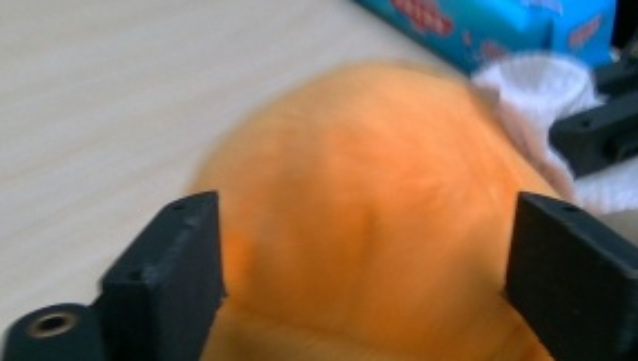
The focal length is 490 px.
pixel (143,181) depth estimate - 9 in
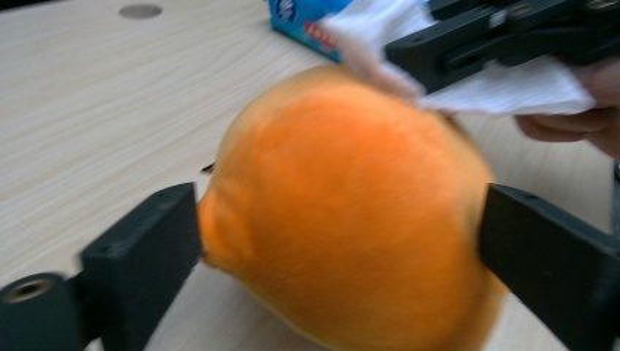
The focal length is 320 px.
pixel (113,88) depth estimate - 11 in
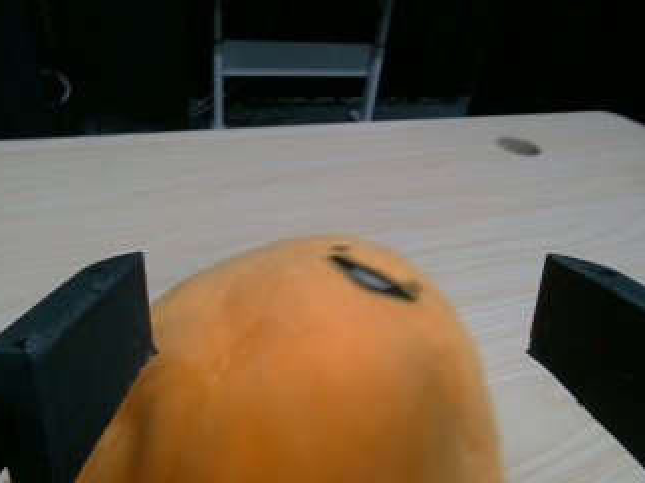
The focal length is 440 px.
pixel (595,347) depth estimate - 3 in
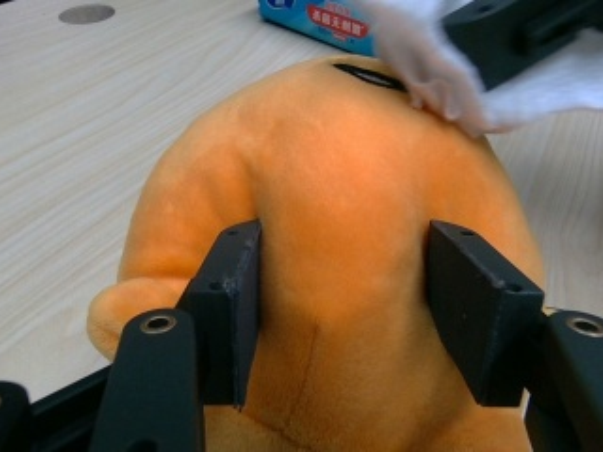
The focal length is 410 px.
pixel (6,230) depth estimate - 8 in
